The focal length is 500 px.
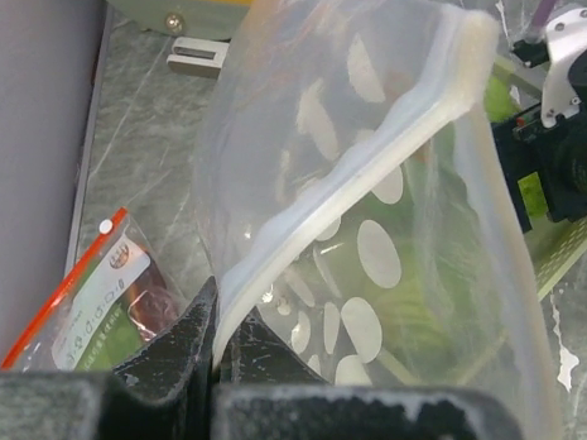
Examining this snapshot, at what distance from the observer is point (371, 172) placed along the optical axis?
0.267 feet

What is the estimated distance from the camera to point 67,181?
602mm

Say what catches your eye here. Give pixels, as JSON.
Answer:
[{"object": "clear zip-top bag", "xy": [378, 237]}]

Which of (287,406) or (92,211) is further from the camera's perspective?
(92,211)

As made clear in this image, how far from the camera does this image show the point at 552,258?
44.3 cm

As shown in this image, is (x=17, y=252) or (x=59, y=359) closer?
(x=59, y=359)

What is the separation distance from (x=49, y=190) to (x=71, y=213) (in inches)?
2.05

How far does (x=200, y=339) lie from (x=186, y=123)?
0.534m

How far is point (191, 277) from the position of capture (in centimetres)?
53.2

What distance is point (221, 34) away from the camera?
0.594 metres

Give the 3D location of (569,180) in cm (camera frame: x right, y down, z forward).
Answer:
(20.5, -2.9, 38.5)

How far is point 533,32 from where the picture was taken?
381 millimetres

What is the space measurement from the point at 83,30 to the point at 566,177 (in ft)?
1.977

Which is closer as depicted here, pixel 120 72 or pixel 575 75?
pixel 575 75

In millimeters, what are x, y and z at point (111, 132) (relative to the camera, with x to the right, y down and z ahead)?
(-229, -111, 607)

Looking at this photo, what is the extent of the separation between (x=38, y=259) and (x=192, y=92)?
273mm

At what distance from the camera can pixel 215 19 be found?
57.1 centimetres

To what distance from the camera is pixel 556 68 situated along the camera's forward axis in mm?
367
